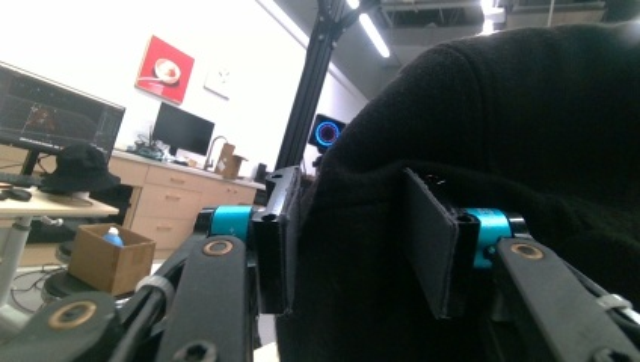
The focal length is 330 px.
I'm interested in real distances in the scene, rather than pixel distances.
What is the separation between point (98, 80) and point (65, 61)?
0.856 ft

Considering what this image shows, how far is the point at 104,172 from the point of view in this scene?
143.1 centimetres

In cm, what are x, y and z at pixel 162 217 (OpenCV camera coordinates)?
(-138.0, 32.4, 285.0)

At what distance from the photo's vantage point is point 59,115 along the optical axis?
1.512 meters

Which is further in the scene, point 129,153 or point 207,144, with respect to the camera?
point 207,144

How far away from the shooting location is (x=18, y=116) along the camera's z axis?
140.0cm

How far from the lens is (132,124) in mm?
3031

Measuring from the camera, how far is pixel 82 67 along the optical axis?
259.9 centimetres

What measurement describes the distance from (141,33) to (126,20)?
6.11 inches

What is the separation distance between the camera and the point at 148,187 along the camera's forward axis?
2704 millimetres

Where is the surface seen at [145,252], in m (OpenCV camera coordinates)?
(-0.654, 0.269, 1.220)

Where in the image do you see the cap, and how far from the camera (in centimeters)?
(82, 169), 135.0 centimeters

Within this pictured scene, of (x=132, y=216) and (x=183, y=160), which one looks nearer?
(x=132, y=216)

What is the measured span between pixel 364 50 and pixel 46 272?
5.550 meters

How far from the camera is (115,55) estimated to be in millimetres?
2795

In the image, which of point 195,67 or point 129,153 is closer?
point 129,153

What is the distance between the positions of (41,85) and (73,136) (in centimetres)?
24.8

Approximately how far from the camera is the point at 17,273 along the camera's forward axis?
188.6 centimetres
